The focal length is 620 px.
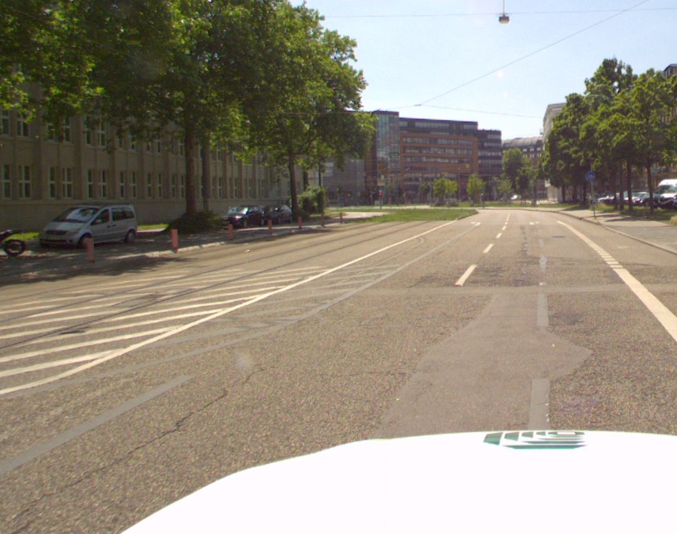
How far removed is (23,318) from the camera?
10250 millimetres

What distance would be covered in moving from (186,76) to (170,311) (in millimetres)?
20429

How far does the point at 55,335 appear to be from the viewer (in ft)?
28.1

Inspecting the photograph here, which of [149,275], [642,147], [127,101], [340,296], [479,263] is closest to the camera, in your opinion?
[340,296]

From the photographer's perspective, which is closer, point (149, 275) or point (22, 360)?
point (22, 360)

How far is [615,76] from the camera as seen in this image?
39.7 meters

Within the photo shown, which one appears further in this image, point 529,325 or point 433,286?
point 433,286

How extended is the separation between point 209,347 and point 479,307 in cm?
338

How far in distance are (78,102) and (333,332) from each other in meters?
30.4

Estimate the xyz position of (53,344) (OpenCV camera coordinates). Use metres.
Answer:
(-2.85, 0.76, 8.02)

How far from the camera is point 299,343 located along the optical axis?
708 cm

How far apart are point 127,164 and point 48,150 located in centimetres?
743

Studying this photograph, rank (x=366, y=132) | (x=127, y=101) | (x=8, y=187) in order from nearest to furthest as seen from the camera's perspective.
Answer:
(x=127, y=101) → (x=8, y=187) → (x=366, y=132)

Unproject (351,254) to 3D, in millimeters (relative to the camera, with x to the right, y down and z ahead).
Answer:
(502, -331, 17547)

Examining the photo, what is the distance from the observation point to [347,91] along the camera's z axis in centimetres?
5182

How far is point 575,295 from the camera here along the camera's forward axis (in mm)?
8942

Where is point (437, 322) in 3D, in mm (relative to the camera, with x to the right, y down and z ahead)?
(1233, 676, 7616)

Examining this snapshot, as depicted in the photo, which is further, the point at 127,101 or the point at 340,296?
the point at 127,101

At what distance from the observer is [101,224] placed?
30.1 metres

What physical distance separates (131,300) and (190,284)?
158 centimetres

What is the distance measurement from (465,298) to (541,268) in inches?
148

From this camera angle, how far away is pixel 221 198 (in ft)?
209

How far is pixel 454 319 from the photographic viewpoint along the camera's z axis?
25.3ft
